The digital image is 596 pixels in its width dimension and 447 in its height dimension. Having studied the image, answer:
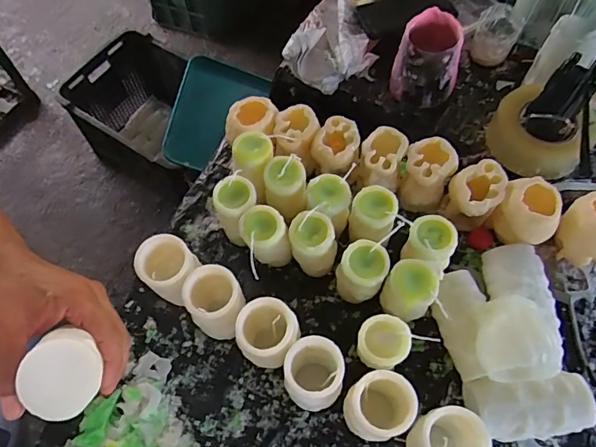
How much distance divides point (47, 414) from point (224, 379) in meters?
0.24

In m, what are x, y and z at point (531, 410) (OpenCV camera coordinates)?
(0.245, 0.196, 0.485)

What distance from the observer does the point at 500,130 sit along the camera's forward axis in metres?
0.70

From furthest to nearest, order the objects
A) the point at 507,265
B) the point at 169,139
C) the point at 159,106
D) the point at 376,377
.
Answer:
1. the point at 159,106
2. the point at 169,139
3. the point at 507,265
4. the point at 376,377

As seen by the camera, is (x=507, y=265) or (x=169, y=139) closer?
(x=507, y=265)

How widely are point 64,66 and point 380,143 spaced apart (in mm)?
1822

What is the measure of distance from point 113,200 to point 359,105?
110.3cm

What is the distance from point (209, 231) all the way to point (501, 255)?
0.38 metres

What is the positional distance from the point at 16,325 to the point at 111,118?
1437 millimetres

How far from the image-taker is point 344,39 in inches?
30.02

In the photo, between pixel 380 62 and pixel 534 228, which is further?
pixel 380 62

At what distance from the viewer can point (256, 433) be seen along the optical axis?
0.53 metres

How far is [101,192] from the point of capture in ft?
5.23

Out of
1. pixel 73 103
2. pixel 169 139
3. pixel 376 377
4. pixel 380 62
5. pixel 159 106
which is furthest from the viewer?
pixel 159 106

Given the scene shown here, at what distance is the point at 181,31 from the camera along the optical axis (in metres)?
2.02

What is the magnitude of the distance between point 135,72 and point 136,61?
0.04m

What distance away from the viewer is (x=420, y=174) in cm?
59.2

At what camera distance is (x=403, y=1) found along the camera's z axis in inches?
31.50

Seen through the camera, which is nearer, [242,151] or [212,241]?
[242,151]

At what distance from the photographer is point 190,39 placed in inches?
79.90

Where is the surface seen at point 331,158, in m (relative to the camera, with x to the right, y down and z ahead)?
(0.044, -0.085, 0.603)

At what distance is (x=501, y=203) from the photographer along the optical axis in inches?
22.58

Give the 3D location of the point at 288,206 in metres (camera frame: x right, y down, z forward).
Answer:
(-0.012, -0.021, 0.550)
